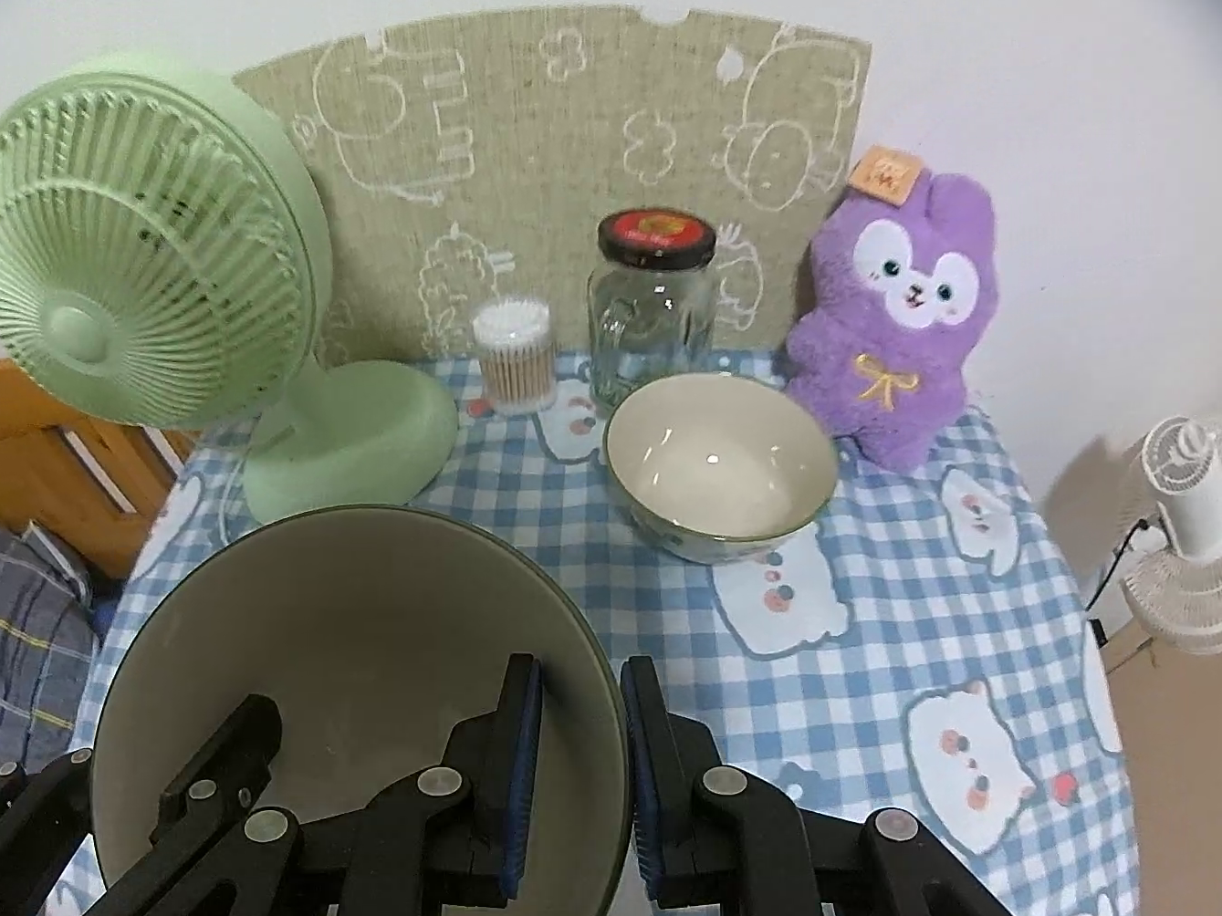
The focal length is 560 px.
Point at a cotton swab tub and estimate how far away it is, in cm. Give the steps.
Position in the image: (516, 358)
Opposite edges: (478, 360), (554, 350)
Size in the image = √((554 - 478)² + (360 - 350)²) = 77 px
Physical size ≈ 5.2 cm
Depth = focal length × physical size / size in the image = 560 × 5.2 / 77 = 37.8 cm
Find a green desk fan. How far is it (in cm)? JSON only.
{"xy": [153, 271], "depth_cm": 14.6}
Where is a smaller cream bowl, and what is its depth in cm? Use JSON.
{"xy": [719, 472], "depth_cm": 33.2}
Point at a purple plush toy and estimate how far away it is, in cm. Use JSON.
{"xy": [893, 335], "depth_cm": 30.2}
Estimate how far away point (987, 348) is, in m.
0.408
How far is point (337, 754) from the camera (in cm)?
14.3
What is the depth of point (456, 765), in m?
0.087
